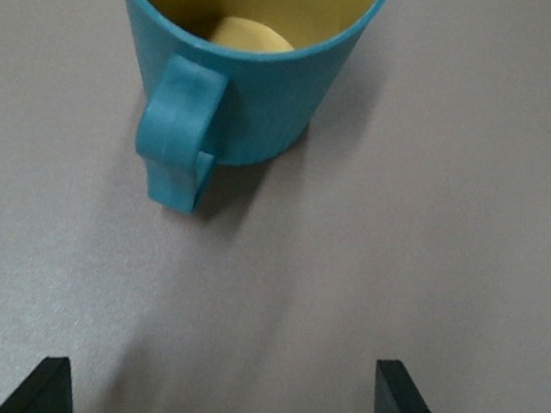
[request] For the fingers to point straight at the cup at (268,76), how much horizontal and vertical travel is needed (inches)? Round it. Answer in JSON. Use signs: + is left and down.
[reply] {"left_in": -1, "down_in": -4}
